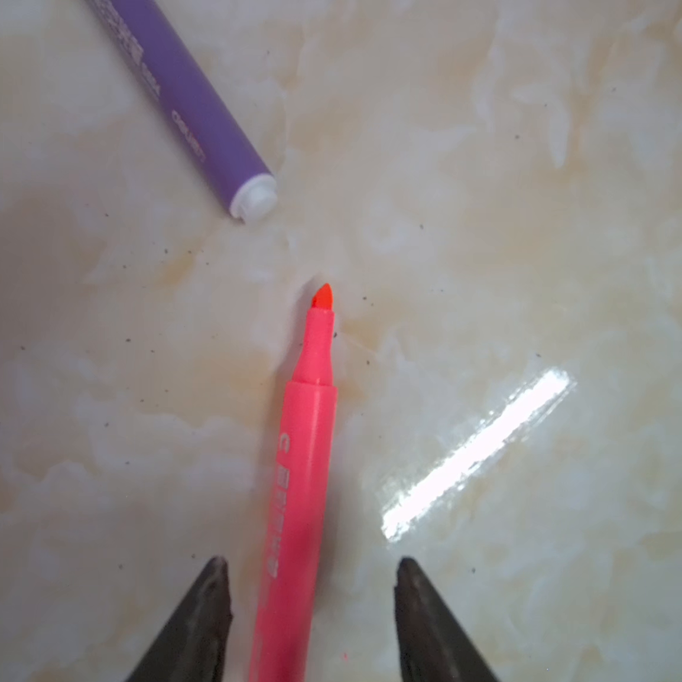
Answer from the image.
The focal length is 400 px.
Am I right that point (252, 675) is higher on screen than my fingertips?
no
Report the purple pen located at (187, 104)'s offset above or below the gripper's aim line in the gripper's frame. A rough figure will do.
up by 10 centimeters
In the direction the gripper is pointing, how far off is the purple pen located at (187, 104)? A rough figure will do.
6 centimeters
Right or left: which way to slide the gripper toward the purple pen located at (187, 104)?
left
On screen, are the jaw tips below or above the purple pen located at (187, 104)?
below
